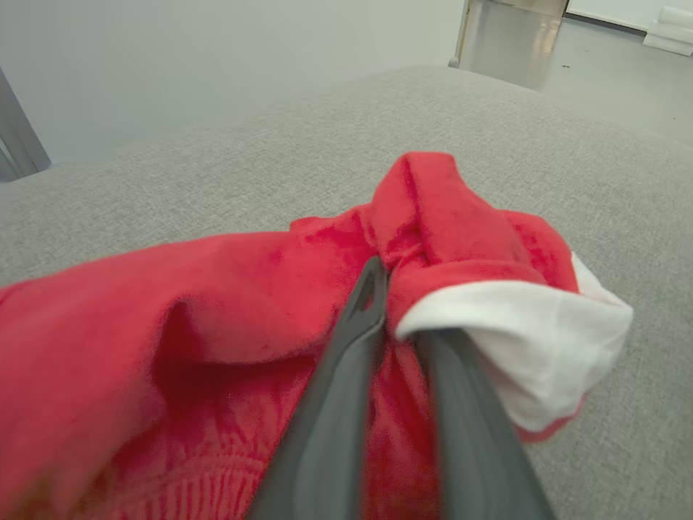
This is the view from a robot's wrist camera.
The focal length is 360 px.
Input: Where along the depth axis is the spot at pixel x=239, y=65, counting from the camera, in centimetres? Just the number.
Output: 58.8
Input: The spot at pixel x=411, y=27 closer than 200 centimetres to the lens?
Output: Yep.
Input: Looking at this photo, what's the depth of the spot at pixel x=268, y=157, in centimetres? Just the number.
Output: 25.7
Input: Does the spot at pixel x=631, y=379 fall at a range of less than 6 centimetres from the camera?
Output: Nope.
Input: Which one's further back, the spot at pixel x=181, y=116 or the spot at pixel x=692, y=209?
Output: spot at pixel x=181, y=116
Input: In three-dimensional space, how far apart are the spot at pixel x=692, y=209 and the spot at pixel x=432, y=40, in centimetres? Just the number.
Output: 81.7
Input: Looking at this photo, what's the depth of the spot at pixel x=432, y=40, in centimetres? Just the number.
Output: 86.2
